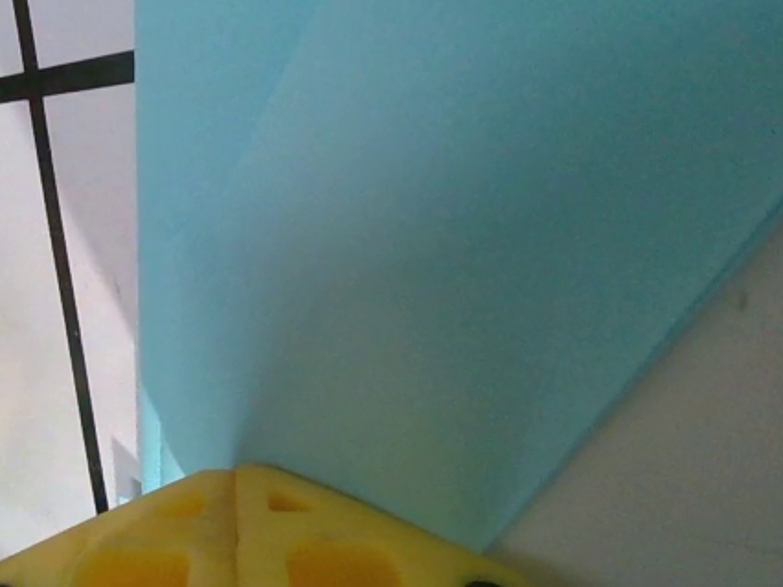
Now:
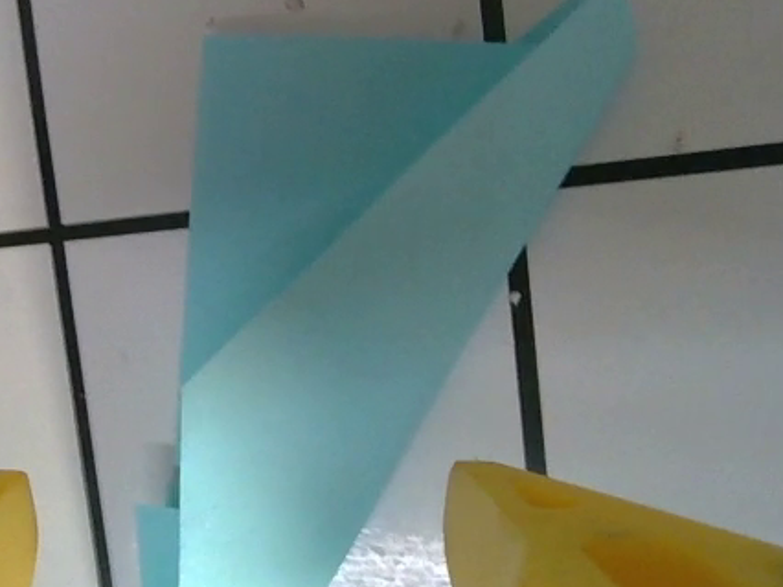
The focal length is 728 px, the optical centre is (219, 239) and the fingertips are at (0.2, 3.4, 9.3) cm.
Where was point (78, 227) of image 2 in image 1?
[52, 72]
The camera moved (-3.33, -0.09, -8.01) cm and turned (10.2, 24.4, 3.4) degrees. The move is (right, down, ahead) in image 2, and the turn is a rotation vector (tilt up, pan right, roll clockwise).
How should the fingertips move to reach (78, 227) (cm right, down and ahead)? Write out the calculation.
Match in image 1: (52, 72)
Lens distortion: small
Corrected for the turn = (52, 72) rotated by (-10.2, -24.4, -3.4) degrees = (-334, 207)
Disparity in x = -334 - 78 = -412 px
Pixels from centre = -334 - 219 = -553 px
Depth = (focal length * move right - pixels from centre * move ahead) / disparity = (728 * (-3.33) - (-553) * (-8.01)) / (-412) = (-2424.24 - 4429.53) / (-412) = -6853.77 / (-412) = 16.6 cm
Right of the camera = (x - centre x) * depth / focal length = (78 - 219) * 16.6 / 728 = -3.2 cm
Down from the camera = (y - centre y) * depth / focal length = (227 - 239) * 16.6 / 728 = -0.3 cm
Offset = (right, down, depth) - fingertips = (-3.2, -0.3, 16.6) - (0.2, 3.4, 9.3) = (-3.4, -3.7, 7.3) cm
Would the fingertips close on that exact spot? no
